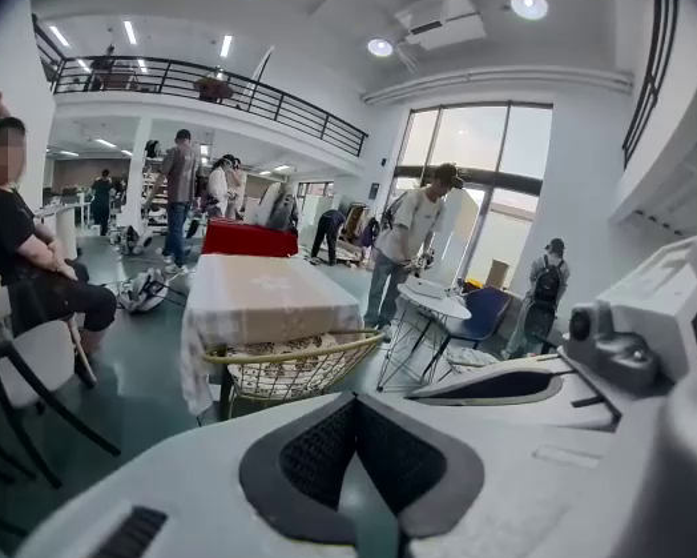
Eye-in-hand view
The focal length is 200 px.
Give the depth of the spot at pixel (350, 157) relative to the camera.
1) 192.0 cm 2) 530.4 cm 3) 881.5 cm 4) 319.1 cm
2
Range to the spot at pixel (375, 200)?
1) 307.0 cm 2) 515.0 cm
2
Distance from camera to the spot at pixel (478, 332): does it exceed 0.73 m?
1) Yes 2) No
1
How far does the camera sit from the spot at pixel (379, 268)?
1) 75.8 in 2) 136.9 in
1
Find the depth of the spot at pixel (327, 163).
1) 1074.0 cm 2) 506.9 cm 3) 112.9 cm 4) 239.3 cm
2
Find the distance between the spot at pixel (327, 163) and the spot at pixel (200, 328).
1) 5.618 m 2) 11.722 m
1
